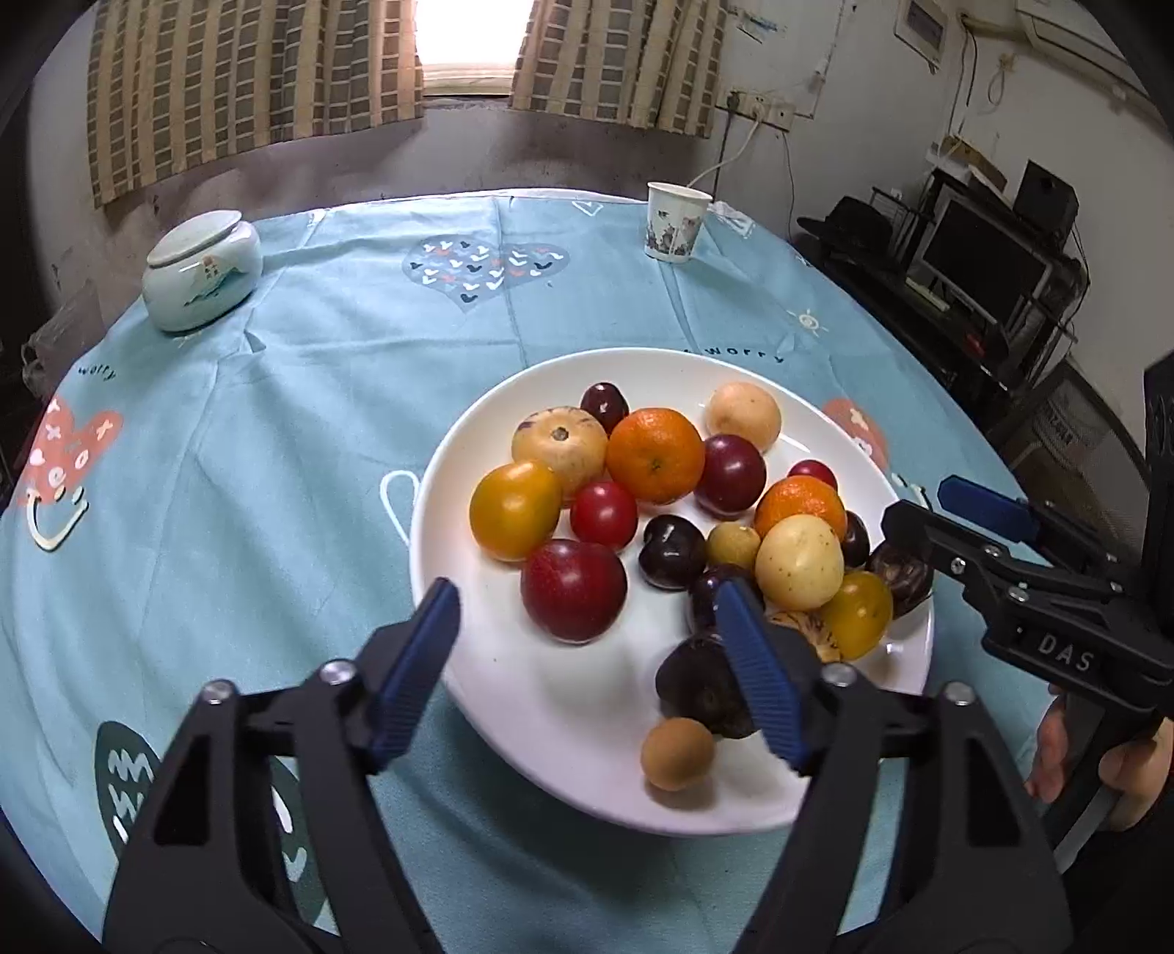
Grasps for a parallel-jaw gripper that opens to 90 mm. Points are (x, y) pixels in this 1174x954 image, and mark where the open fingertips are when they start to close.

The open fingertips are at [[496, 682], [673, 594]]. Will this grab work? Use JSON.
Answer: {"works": false, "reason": "slips"}

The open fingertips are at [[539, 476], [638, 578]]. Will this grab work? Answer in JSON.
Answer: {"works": false, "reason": "slips"}

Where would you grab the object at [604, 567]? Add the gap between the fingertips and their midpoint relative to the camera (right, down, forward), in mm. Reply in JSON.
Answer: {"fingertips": [[477, 642], [652, 564]], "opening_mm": 82, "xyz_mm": [-6, 55, 175]}

